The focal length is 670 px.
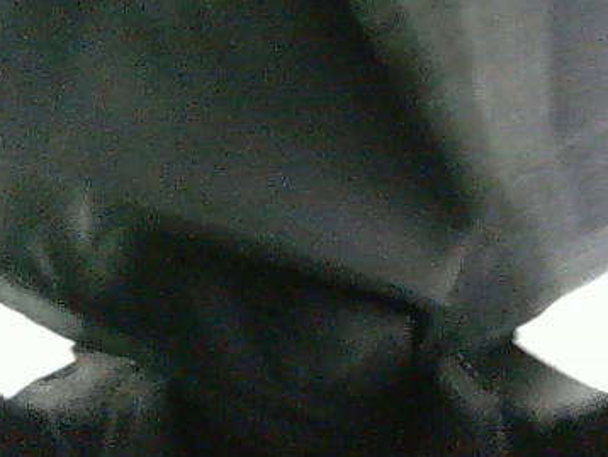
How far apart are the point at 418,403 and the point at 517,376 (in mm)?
17

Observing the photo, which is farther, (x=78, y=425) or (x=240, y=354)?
(x=240, y=354)

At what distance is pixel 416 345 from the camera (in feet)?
0.302

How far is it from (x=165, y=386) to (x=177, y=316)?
10 millimetres

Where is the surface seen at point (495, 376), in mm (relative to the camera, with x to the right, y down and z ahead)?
(23, 18, 80)

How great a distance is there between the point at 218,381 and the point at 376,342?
2.2 cm

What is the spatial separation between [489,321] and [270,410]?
0.110ft

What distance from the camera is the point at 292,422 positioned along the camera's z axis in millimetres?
88

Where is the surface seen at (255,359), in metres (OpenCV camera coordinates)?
(-0.006, 0.017, 0.086)

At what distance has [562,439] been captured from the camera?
1.77 inches

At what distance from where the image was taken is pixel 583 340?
0.597ft

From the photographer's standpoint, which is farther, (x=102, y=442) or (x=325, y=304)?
(x=325, y=304)

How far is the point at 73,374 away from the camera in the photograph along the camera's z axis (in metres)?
0.082

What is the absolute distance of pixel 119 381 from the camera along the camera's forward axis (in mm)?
80

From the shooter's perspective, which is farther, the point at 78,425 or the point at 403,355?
the point at 403,355

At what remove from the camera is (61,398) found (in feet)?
0.240

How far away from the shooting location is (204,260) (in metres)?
0.085
